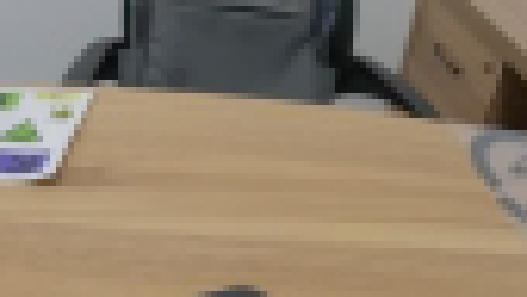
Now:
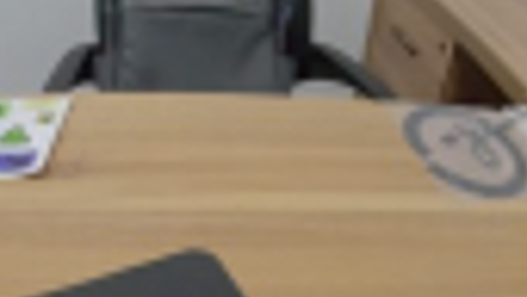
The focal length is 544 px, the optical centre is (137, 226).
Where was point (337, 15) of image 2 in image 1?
[377, 26]
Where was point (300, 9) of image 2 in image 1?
[344, 16]
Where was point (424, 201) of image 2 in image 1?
[499, 240]
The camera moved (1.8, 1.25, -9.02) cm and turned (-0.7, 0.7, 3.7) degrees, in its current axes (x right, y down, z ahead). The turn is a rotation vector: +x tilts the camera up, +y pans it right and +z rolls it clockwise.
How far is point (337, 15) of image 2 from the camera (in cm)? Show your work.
Match in image 1: (377, 26)
Lens distortion: too large to triangulate
Depth by eye ≈ 159.5 cm
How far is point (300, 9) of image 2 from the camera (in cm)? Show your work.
Match in image 1: (344, 16)
Lens distortion: too large to triangulate
Depth by eye ≈ 96.9 cm
